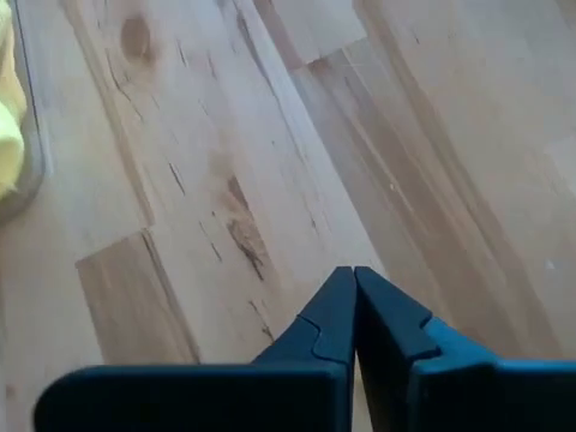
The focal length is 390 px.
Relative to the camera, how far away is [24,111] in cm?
21.6

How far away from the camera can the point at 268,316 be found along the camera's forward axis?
0.571 ft

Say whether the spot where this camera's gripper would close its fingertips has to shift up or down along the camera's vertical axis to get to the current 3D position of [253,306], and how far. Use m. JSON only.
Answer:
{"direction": "down", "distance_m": 0.022}

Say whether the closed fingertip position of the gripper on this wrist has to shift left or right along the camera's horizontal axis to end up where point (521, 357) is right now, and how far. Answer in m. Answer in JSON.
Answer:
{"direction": "right", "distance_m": 0.076}

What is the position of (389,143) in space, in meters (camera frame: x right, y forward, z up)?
(0.048, 0.180, 0.034)

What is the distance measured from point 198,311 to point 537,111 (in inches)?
7.10

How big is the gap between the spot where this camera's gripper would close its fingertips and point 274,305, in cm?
7.4

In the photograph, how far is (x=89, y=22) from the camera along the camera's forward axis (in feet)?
0.745

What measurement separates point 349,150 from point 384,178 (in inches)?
0.83

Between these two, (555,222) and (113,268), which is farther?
(113,268)

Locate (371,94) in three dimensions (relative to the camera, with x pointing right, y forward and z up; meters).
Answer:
(0.041, 0.187, 0.059)

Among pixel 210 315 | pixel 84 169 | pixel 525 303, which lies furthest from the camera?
pixel 84 169

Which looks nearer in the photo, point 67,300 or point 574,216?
point 574,216

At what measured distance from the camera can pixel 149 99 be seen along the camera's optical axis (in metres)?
0.209

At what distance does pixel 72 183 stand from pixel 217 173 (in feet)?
0.251

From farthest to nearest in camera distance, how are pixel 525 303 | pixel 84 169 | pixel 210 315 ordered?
1. pixel 84 169
2. pixel 210 315
3. pixel 525 303

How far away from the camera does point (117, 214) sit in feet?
0.651

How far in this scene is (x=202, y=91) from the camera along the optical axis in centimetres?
20.4

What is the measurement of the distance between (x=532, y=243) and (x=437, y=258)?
0.041 m

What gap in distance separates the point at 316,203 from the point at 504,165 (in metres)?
0.087

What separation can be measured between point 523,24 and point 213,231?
0.180 meters

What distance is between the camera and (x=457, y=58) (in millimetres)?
182

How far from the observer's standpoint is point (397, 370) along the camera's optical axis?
64mm

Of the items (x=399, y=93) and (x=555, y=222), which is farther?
(x=399, y=93)

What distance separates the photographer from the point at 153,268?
0.189 metres

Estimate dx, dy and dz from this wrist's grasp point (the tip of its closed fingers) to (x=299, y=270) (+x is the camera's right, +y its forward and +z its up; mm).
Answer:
(-14, 68, -6)

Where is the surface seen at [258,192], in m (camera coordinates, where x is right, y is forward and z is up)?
(-0.013, 0.187, 0.011)
